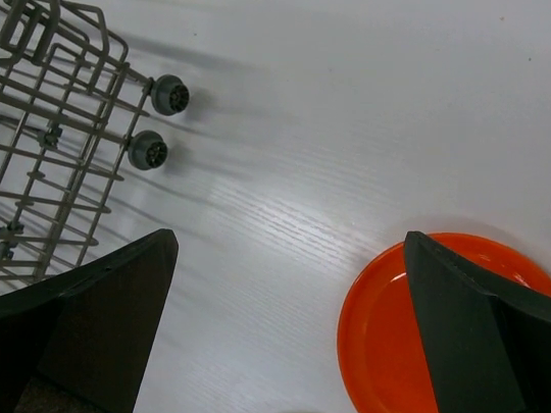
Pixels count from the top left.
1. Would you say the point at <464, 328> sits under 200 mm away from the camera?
yes
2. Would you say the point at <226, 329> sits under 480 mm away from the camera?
yes
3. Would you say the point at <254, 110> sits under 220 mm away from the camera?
no
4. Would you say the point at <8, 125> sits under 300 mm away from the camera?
no
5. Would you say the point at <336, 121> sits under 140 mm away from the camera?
no
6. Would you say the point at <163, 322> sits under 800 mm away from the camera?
yes
